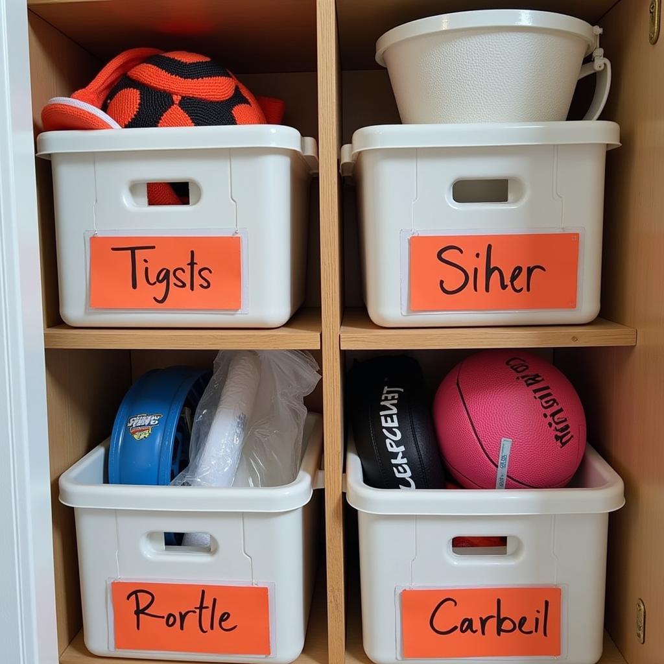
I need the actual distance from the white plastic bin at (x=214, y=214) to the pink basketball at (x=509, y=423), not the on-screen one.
roughly 0.50 m
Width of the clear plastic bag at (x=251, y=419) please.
roughly 0.17 m
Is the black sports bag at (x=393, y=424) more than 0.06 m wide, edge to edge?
yes
